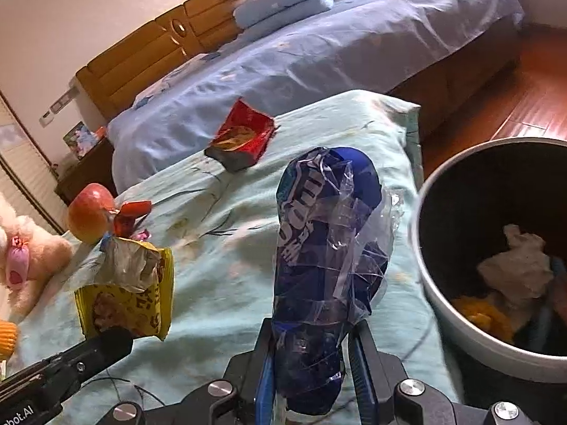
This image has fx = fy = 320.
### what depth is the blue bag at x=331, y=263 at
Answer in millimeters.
Around 105 millimeters.

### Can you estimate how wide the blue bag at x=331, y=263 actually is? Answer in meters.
Around 0.038 meters.

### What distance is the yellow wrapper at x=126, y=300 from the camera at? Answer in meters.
Around 0.148 meters.

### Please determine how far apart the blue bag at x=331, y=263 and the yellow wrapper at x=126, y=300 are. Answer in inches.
Around 4.5 inches.

